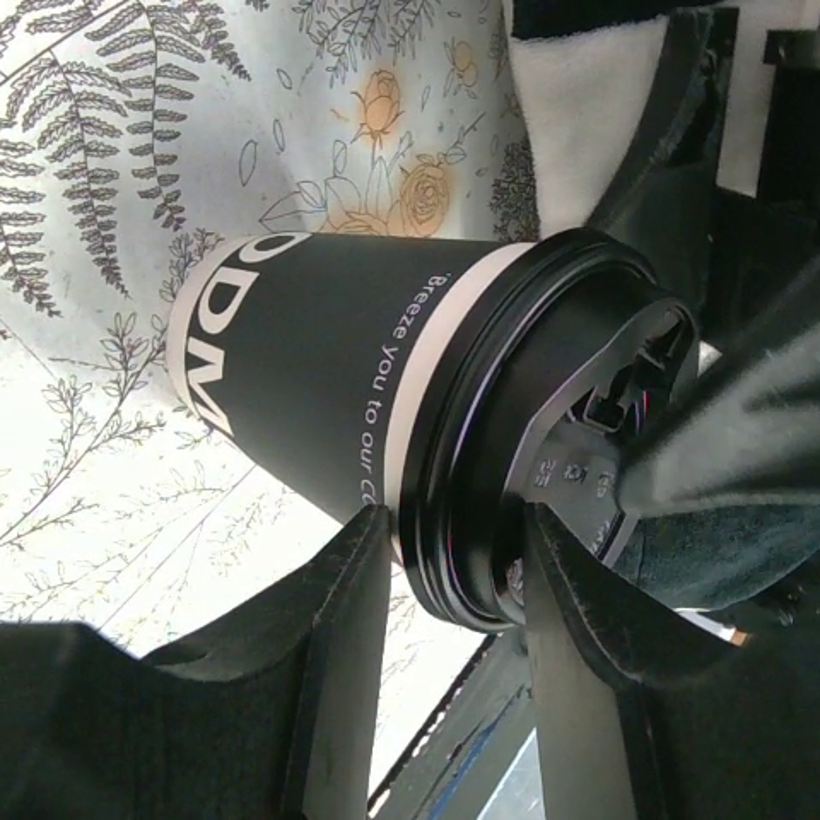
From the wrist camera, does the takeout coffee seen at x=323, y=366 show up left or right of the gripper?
left

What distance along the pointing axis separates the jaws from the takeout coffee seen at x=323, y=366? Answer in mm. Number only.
27

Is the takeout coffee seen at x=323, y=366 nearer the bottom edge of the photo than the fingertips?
no

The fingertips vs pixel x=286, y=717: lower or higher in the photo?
higher

